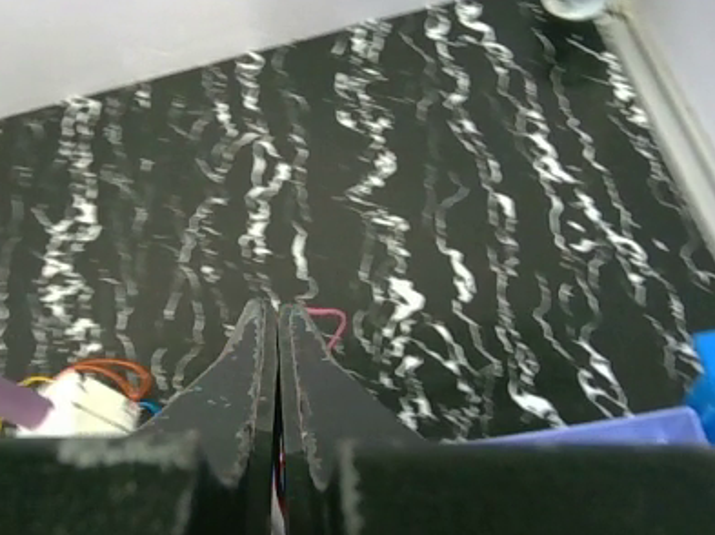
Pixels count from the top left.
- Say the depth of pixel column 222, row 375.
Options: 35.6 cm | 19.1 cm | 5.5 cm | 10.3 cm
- 10.3 cm
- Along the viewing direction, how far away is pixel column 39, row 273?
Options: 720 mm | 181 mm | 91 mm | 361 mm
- 720 mm
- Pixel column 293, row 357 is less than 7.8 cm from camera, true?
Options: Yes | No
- No
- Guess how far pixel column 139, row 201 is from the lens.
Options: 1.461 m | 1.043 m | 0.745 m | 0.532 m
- 0.745 m
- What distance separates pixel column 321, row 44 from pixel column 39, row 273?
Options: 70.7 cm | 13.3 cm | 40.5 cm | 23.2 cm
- 40.5 cm
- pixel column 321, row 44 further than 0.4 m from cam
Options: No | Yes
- Yes
